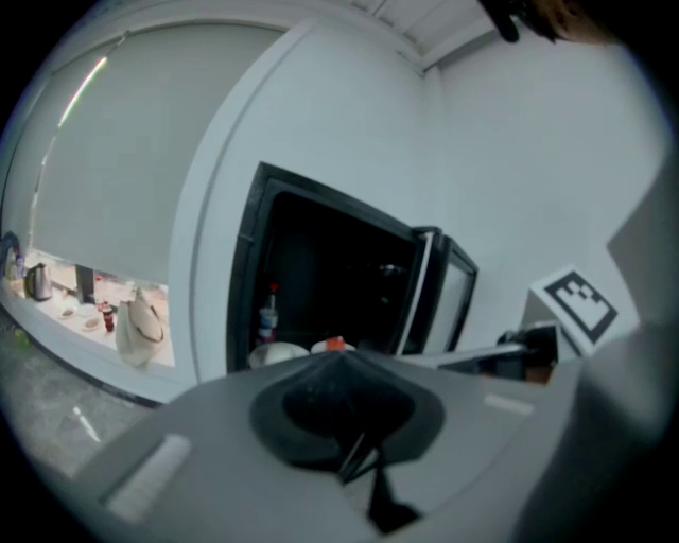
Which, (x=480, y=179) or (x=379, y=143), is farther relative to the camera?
(x=379, y=143)

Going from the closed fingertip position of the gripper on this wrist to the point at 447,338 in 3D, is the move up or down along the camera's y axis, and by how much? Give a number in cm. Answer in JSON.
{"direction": "down", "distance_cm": 21.2}

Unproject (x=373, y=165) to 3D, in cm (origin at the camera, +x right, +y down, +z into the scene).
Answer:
(15.0, -49.6, 66.3)

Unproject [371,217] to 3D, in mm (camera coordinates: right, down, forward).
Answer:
(54, -97, 278)

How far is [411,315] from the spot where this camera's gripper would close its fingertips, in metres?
0.306

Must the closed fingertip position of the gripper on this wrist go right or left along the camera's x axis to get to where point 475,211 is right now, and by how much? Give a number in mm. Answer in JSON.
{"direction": "right", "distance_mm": 566}

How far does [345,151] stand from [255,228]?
63.0cm

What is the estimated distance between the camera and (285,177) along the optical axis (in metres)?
0.202

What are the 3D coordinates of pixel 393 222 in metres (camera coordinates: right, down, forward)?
(0.102, -0.099, 0.304)

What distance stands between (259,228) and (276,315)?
1.184ft

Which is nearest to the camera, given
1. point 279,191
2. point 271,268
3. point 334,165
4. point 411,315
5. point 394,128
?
point 279,191

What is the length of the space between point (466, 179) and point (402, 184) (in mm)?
315

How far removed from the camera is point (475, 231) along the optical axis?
0.543m

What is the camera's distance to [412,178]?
766mm

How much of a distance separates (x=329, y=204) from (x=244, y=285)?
0.569 ft

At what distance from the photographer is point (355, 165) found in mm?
628

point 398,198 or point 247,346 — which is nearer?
point 247,346

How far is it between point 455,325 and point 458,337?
5.7 cm

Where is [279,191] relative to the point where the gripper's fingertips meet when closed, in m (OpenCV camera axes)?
(-0.095, -0.166, 0.092)

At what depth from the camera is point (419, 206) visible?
79.6 centimetres

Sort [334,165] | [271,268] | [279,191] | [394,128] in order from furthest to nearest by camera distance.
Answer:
[394,128] → [334,165] → [271,268] → [279,191]

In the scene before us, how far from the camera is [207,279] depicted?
46.4 cm

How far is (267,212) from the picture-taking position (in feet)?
0.653

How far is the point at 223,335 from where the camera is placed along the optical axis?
501mm

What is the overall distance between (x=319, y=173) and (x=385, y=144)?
414 millimetres

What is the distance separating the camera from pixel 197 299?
454mm
